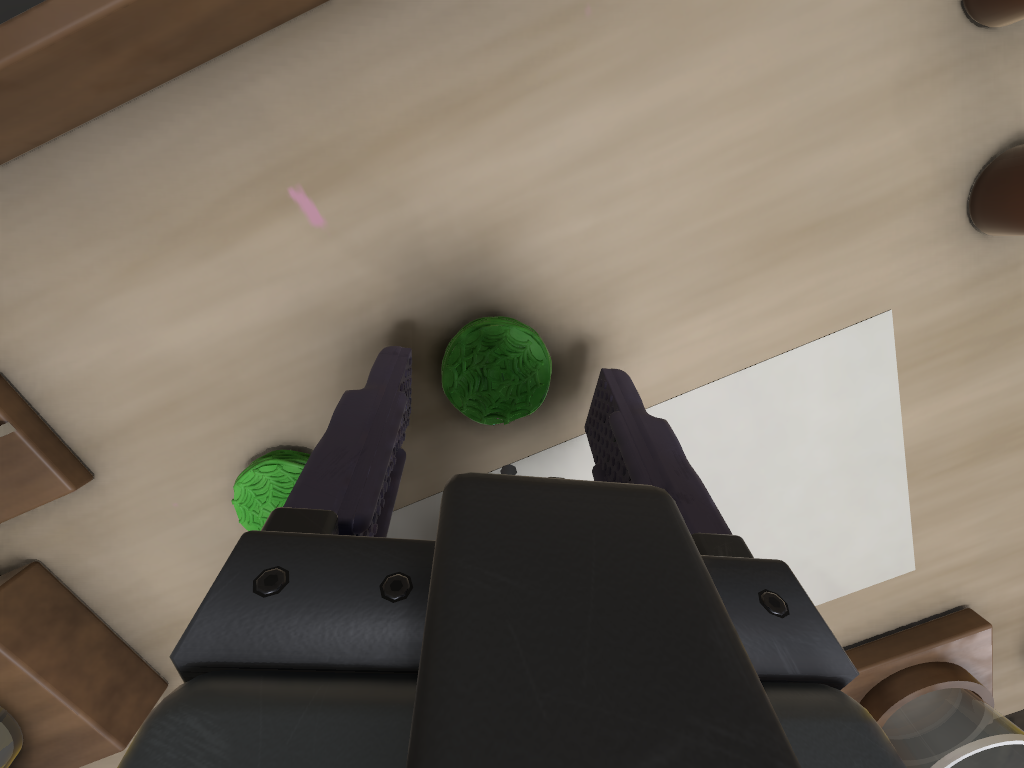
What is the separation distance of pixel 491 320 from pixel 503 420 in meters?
0.044

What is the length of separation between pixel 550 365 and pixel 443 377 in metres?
0.046

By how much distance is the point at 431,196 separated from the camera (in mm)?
168

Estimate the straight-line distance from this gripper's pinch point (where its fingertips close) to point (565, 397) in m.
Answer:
0.052

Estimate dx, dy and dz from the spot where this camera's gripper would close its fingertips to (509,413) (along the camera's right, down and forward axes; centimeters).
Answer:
(0.2, 1.1, 2.8)

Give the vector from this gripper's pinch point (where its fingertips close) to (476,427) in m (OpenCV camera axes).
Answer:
(-0.014, 0.019, 0.045)

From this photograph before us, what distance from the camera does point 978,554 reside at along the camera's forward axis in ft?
0.837

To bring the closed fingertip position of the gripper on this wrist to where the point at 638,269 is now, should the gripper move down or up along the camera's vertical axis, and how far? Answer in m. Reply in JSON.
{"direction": "up", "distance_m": 0.052}

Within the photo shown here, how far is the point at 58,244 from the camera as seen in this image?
164 mm

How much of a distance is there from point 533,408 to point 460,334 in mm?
45

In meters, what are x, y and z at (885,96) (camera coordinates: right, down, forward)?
(0.147, -0.113, 0.168)

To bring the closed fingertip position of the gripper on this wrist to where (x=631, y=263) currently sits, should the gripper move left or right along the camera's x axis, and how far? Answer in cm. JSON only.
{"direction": "right", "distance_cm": 5.4}

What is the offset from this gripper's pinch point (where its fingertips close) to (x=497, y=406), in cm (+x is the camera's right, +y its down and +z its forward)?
(-0.3, 0.8, 2.7)

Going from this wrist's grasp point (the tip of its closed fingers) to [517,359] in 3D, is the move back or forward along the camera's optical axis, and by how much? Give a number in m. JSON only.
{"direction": "forward", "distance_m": 0.021}

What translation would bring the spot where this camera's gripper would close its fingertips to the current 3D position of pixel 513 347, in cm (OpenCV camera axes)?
(0.4, -1.7, 1.8)

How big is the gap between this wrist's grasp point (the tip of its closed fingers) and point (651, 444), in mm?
60

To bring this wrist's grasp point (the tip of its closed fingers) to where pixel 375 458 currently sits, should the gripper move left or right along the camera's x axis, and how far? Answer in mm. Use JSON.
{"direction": "left", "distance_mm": 29}

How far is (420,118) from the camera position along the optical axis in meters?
0.159

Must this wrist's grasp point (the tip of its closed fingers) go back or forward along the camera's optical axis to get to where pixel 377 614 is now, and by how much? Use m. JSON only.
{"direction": "back", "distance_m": 0.099}

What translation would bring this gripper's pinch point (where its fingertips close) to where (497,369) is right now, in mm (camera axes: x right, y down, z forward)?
(-3, -8, 21)
